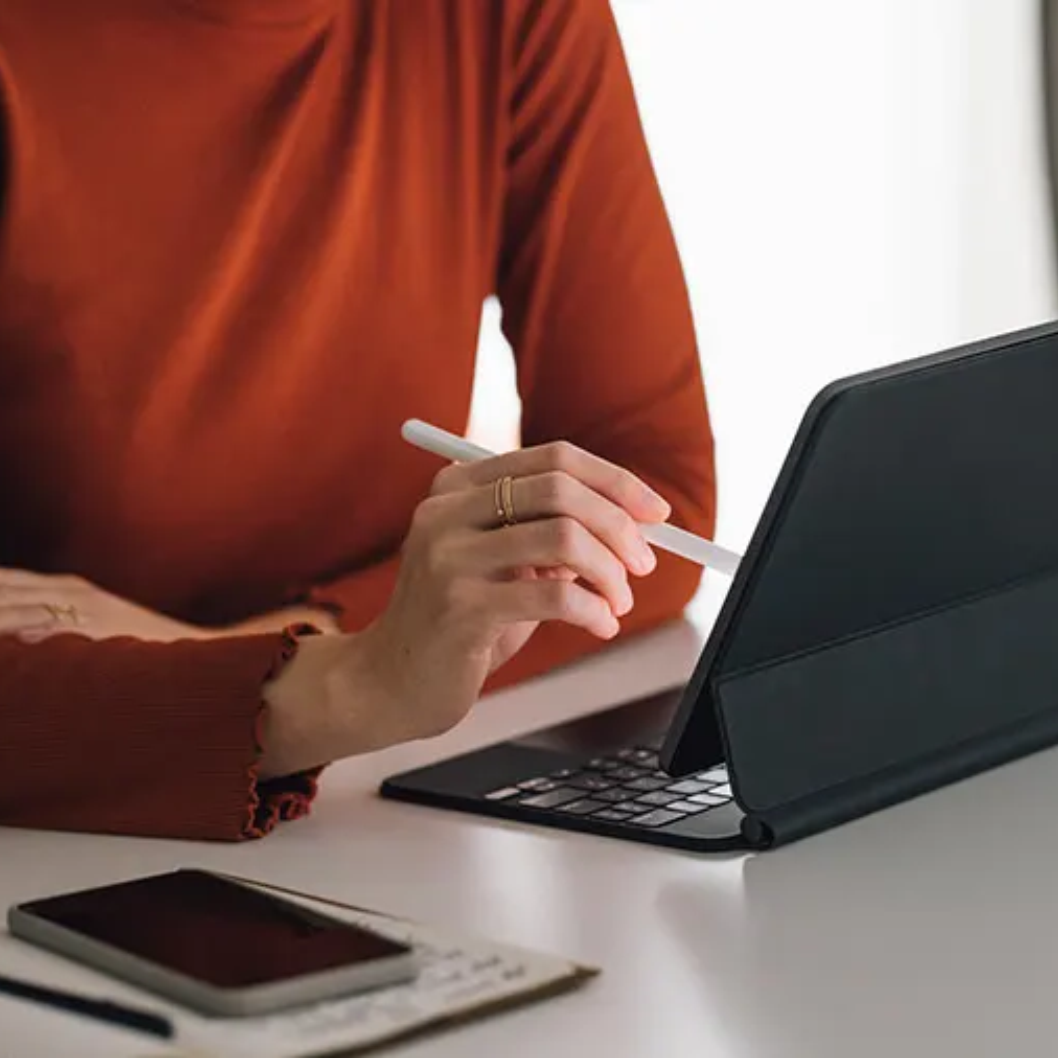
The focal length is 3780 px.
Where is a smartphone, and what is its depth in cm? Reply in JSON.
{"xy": [212, 941], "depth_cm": 128.1}
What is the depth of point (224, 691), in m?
1.492
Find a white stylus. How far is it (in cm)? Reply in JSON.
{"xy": [651, 532], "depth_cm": 145.5}
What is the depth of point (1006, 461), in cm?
147.8
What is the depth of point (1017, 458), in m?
1.485
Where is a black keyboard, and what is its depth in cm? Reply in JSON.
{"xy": [622, 791], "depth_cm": 150.5}
